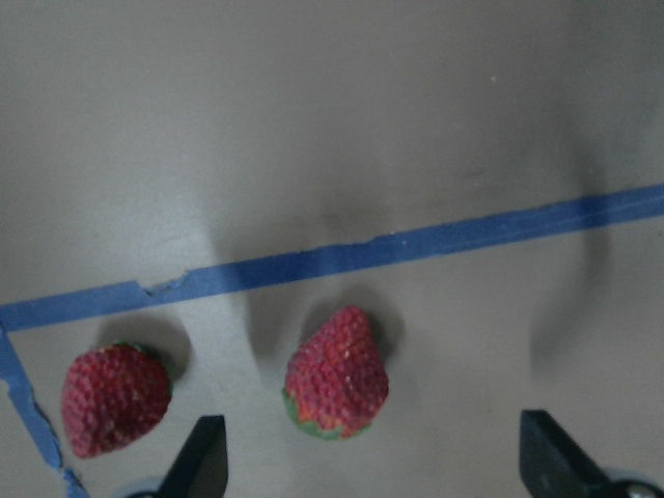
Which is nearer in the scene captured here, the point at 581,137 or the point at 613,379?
the point at 581,137

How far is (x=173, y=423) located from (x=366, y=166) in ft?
0.372

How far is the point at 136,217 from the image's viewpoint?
0.142m

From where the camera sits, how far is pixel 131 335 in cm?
15.7

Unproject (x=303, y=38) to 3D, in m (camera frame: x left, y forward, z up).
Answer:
(0.008, 0.124, 0.055)

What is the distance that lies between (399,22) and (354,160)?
0.037 meters

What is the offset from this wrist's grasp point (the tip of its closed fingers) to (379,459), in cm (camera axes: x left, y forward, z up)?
(-0.4, 1.6, -1.9)

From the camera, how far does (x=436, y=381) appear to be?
163mm

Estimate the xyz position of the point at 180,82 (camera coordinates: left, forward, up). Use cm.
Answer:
(4.1, 12.8, 4.5)

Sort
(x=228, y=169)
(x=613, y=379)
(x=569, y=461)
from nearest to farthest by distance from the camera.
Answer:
(x=569, y=461)
(x=228, y=169)
(x=613, y=379)

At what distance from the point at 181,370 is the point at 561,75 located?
0.479 ft

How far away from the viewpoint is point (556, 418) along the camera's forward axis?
16.9 cm

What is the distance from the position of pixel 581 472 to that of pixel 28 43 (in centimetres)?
17.4

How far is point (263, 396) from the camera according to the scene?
16.6cm

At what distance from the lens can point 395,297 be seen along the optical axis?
0.152 m

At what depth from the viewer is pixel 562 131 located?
0.132 meters

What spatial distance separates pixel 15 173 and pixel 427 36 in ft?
0.397

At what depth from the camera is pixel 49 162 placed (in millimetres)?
136

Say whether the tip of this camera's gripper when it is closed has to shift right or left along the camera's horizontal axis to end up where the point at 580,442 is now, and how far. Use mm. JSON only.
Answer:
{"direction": "right", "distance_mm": 77}

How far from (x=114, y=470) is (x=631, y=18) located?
0.219m

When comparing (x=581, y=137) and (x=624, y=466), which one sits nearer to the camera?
(x=581, y=137)

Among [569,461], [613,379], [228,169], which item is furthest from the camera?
[613,379]

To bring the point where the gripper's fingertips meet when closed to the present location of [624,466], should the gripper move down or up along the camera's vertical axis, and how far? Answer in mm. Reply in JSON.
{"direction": "down", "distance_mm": 22}

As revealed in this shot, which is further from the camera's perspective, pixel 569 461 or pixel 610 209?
pixel 610 209

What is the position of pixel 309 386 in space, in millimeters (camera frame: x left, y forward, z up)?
(7, 135, -38)

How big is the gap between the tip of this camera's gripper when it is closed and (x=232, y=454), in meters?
0.054

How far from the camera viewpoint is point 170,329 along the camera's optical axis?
156 mm
